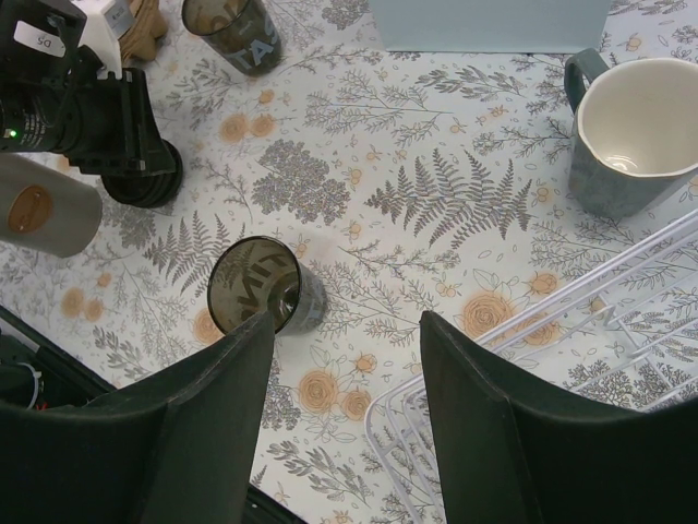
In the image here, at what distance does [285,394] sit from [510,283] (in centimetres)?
23.8

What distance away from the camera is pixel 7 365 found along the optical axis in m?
0.514

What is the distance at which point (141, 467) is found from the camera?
0.058 metres

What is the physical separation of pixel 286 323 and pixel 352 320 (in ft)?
0.320

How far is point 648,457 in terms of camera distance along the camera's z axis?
1.60 inches

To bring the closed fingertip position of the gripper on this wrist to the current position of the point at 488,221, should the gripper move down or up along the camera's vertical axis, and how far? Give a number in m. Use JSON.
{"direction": "up", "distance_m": 0.061}

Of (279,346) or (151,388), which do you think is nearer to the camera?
(151,388)

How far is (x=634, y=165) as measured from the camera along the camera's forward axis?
326mm

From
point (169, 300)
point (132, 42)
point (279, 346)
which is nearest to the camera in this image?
point (279, 346)

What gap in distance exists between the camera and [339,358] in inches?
16.20

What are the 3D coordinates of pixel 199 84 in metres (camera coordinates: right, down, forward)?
(-0.197, -0.239, 0.558)

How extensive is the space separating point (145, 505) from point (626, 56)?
0.485 metres

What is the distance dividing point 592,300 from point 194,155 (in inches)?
18.28

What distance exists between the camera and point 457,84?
0.435 meters

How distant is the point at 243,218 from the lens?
48.5cm

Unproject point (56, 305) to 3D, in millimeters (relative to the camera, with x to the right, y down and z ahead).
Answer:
(-384, 50, 555)

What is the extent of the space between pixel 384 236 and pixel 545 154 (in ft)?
0.545

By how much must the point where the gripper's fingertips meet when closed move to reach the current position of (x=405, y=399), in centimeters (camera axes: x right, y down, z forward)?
(5.1, 9.7, 22.8)

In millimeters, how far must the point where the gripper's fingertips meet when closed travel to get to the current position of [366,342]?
263

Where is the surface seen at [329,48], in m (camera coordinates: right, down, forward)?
(-0.023, -0.256, 0.500)

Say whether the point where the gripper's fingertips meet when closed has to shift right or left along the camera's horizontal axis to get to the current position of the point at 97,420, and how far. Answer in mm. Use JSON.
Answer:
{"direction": "left", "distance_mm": 27}

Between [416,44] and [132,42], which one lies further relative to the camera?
[132,42]

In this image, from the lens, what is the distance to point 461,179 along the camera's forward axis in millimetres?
411

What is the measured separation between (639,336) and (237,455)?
34.4 cm

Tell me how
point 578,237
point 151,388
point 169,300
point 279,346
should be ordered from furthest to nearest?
point 169,300
point 279,346
point 578,237
point 151,388

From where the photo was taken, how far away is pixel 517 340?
1.172 feet

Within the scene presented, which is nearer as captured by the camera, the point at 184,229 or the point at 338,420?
the point at 338,420
